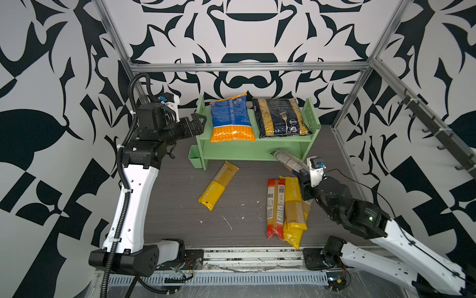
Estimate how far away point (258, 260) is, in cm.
75.8
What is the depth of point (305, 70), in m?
0.99
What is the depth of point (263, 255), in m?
0.77
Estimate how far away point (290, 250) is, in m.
0.78
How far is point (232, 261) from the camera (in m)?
0.76
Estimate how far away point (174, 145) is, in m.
0.59
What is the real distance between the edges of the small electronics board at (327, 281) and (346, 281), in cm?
7.1
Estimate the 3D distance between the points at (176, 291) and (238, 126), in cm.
65.8
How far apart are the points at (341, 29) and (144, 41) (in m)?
0.89
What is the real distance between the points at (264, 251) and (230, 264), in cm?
14.8
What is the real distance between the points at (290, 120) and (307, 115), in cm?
15.7
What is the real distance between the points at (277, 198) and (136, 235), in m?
0.63
